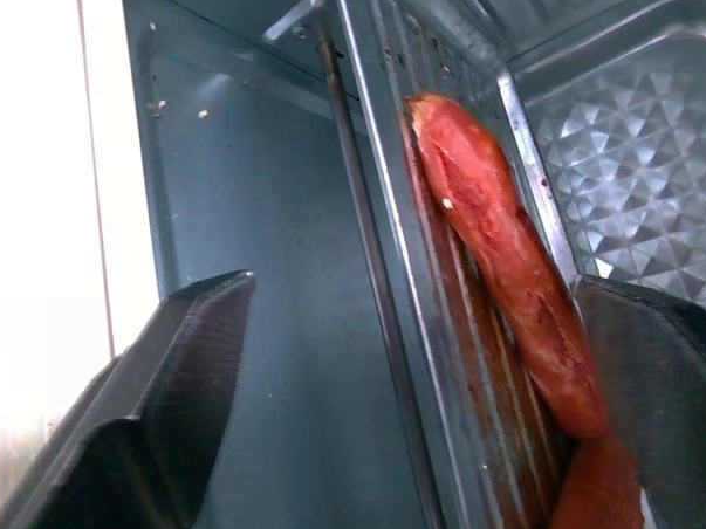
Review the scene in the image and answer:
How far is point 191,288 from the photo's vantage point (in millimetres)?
85

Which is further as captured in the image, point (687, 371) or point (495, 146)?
point (495, 146)

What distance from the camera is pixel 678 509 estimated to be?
6.9cm

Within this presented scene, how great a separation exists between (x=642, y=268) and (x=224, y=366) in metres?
0.229

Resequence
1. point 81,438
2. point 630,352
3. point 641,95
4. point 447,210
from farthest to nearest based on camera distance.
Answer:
1. point 641,95
2. point 447,210
3. point 630,352
4. point 81,438

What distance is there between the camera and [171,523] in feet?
0.208

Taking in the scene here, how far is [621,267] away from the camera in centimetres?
23.9

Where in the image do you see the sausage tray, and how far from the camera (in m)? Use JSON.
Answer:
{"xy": [440, 318], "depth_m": 0.110}

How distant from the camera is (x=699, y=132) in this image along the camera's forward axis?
22.3cm

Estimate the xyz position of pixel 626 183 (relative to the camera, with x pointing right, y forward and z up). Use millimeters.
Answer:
(142, 240, 42)

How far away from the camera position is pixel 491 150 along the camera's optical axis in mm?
130

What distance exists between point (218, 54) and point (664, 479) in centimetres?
19.0

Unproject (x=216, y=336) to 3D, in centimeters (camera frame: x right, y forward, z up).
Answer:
(-2.4, 7.9, -1.2)

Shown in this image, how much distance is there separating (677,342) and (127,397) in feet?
0.258

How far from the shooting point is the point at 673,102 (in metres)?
0.229

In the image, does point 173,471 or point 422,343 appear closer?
point 173,471

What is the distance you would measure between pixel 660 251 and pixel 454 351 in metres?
0.178

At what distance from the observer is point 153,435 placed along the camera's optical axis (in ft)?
0.198
